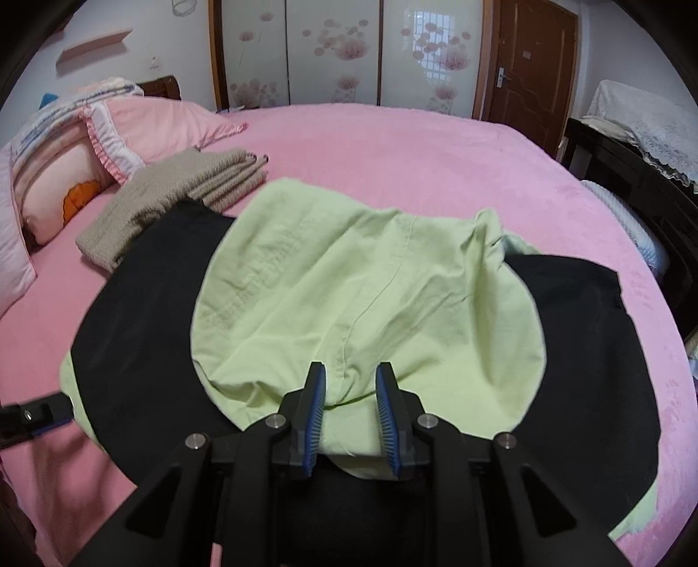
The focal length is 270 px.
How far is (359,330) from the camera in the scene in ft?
0.519

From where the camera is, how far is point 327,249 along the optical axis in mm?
200

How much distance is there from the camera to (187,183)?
299 mm

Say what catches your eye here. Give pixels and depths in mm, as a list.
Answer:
- black cloth (144, 297): 203 mm
- folded beige knit (182, 193): 289 mm

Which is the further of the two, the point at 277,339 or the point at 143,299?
the point at 143,299

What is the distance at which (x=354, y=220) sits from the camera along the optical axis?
0.682 feet

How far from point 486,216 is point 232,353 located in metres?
0.224

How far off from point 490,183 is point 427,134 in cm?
36.7

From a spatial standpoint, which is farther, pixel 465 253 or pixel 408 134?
pixel 408 134

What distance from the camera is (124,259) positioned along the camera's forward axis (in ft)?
0.724

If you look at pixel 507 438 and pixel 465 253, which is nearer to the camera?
pixel 507 438

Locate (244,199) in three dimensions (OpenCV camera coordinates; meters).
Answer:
(-0.164, -0.154, 0.372)

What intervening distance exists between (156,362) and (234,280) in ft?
0.309

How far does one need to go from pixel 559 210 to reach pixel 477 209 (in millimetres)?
213

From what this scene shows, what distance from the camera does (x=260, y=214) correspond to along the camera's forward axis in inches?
7.95

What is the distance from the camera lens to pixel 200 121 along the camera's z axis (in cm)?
68.7

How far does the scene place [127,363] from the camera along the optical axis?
0.161 m

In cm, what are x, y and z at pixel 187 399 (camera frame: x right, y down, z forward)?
(-11.4, 7.0, 15.2)
